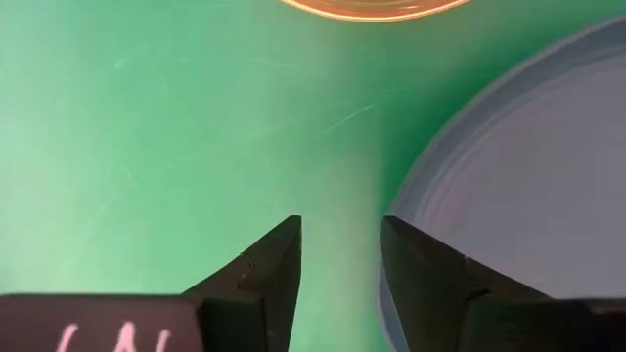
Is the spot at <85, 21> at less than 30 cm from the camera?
yes
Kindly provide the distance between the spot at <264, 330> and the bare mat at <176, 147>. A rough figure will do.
Somewhere around 12 cm.
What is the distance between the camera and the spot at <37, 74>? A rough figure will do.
About 15 cm.
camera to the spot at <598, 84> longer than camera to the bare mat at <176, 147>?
no
